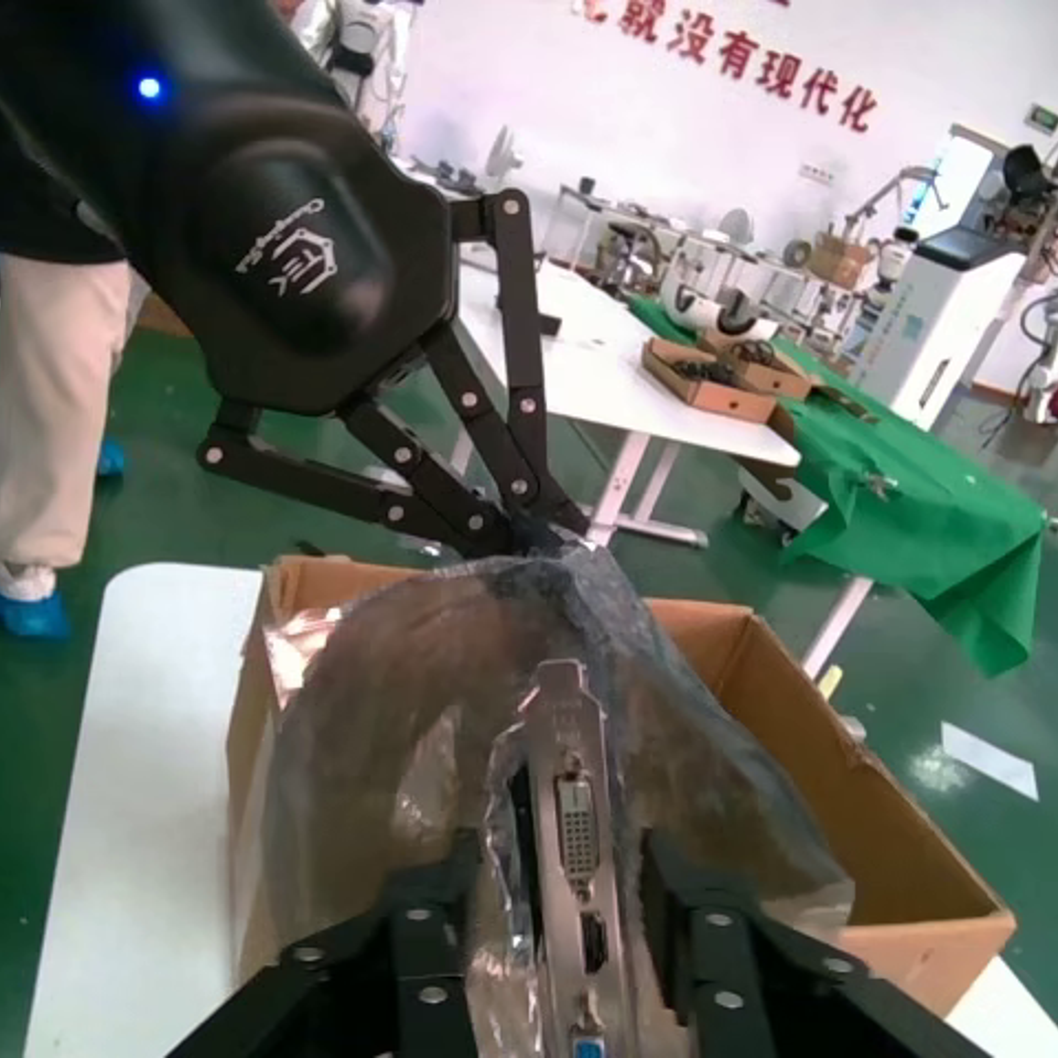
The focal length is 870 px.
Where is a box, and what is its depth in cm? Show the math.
Location: (836, 258)
Edges: (811, 251), (862, 270)
Size in the image = sqrt((862 - 811)^2 + (270 - 251)^2) = 54 px
Actual size ≈ 34.8 cm
Depth = focal length * actual size / size in the image = 870 * 34.8 / 54 = 560.7 cm
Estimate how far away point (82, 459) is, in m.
1.470
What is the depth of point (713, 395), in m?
1.625
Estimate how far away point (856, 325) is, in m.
6.118
